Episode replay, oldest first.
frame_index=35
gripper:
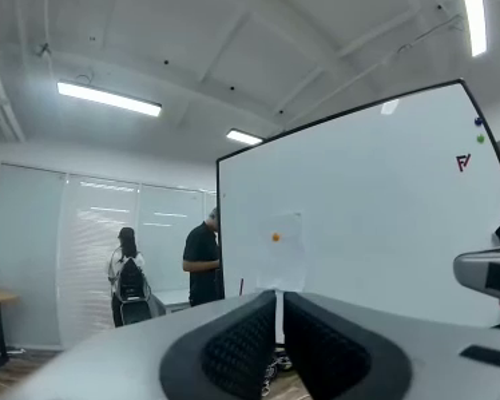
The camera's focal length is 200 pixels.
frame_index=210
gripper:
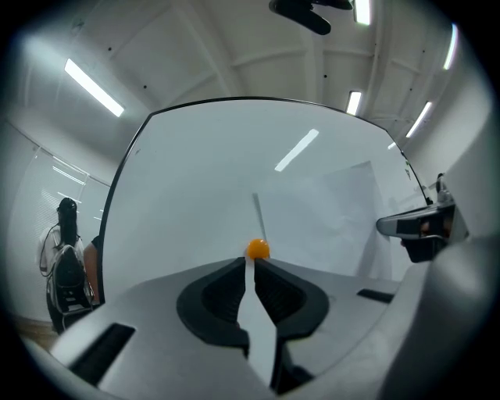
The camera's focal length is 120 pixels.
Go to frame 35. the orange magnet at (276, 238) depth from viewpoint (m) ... 0.84
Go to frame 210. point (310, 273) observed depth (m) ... 0.14
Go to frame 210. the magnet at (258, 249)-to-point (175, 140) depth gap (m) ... 0.09
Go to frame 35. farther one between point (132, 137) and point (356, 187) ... point (132, 137)
